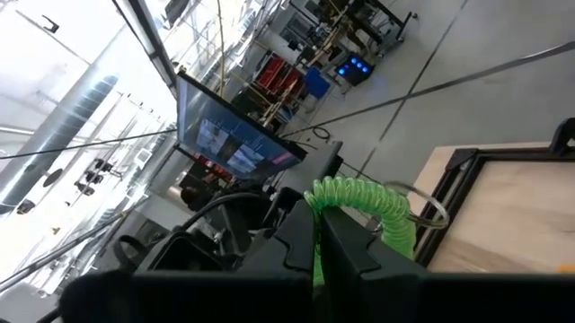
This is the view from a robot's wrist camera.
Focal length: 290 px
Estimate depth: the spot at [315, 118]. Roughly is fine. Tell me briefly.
Roughly 5.8m.
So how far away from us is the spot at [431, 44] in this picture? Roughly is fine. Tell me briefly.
Looks like 3.6m.
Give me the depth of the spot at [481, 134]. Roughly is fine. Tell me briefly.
The depth is 2.0m.
